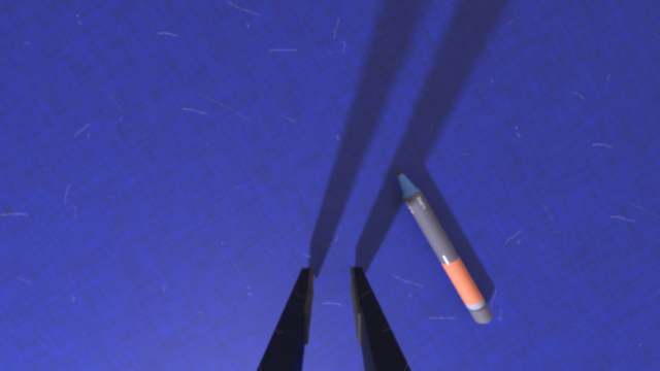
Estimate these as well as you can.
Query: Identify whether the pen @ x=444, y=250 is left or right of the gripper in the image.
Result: From what I can see, right.
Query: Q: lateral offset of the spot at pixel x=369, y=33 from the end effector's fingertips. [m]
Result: 0.022 m right, roughly.
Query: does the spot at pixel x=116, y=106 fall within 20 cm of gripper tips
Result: yes
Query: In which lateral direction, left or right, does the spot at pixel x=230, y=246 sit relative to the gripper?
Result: Left, as far as I can tell.
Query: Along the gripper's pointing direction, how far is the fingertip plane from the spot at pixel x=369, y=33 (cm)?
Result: About 2.5 cm along the axis.
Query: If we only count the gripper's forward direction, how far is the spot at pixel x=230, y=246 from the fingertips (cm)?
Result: 0.7 cm in the pointing direction.
